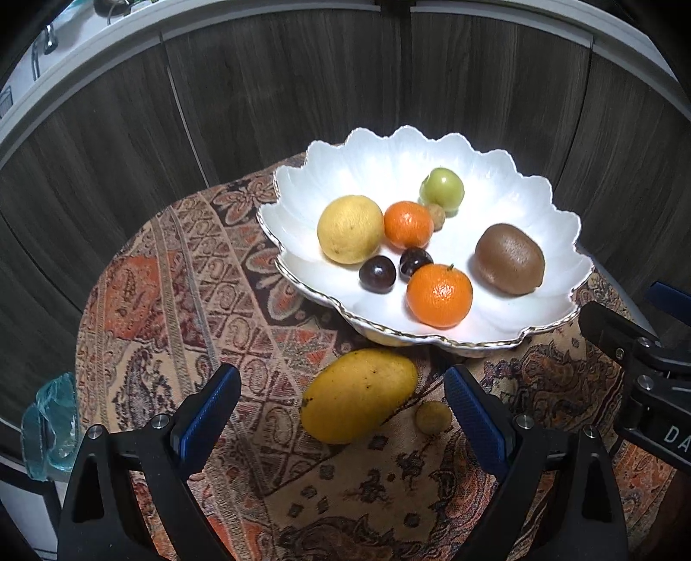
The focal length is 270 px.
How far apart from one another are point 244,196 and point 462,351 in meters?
0.313

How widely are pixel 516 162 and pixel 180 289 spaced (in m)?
0.514

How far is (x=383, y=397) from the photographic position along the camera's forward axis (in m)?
0.142

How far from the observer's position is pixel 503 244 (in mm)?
173

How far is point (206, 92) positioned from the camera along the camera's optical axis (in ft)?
0.935

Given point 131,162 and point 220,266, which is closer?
point 220,266

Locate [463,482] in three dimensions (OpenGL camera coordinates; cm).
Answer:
(7.8, -12.1, -12.5)

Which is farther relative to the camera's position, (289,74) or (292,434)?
(289,74)

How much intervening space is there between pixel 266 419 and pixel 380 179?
26.6 cm

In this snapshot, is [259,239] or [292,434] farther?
[259,239]

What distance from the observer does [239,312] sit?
0.701 feet

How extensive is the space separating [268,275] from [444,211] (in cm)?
17.8

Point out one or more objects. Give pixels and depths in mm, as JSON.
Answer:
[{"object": "yellow mango", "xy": [359, 395], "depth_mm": 140}, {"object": "lemon", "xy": [350, 229], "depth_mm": 190}, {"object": "small round table", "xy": [143, 302], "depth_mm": 224}, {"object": "green plum", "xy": [443, 188], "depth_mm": 232}, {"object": "white scalloped bowl", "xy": [302, 242], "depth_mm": 210}, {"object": "kiwi", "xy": [510, 259], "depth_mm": 170}]

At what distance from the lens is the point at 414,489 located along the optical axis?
127 millimetres

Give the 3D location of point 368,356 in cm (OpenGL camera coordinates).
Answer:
(1.6, -3.8, -15.6)

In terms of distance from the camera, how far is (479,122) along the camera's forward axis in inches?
13.81

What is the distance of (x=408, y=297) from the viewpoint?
17.9 centimetres

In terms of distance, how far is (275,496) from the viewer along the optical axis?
12.7 cm
